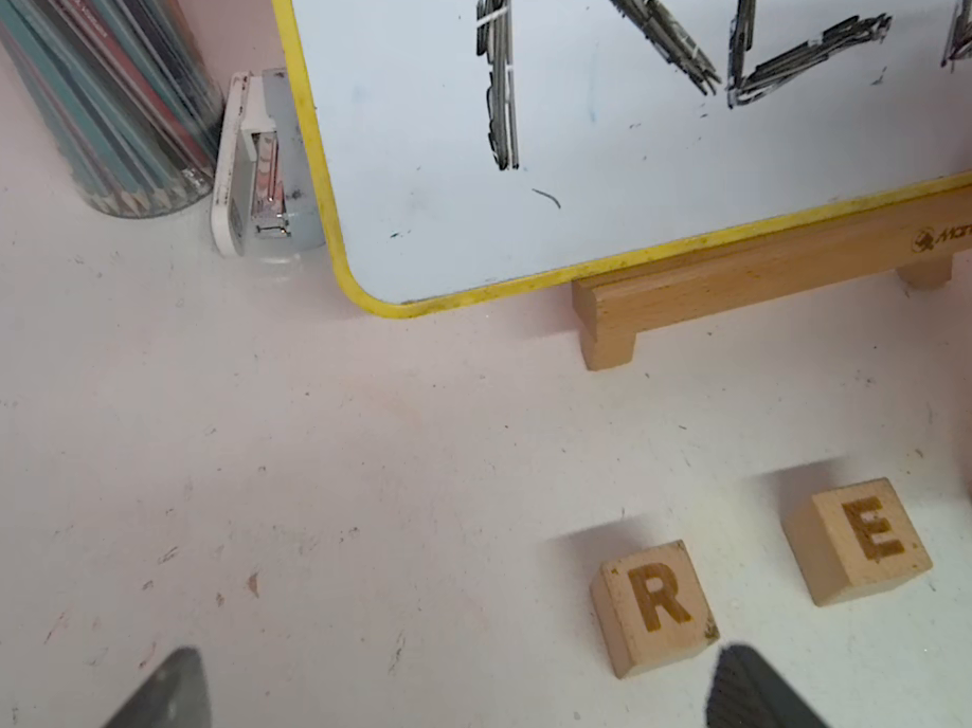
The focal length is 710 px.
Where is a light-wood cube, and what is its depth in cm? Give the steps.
Pixel: (649, 596)
Edge pixels: (600, 624), (703, 591)
Size in the image = sqrt((703 - 600)**2 + (624 - 591)**2) = 108 px
True size ~ 3.4 cm
Depth = focal length * true size / size in the image = 710 * 3.4 / 108 = 22.4 cm
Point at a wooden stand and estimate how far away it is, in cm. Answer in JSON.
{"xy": [911, 238], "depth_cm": 27.4}
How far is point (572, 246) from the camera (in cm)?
26.1
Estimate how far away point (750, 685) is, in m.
0.085
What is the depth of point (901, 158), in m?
0.276
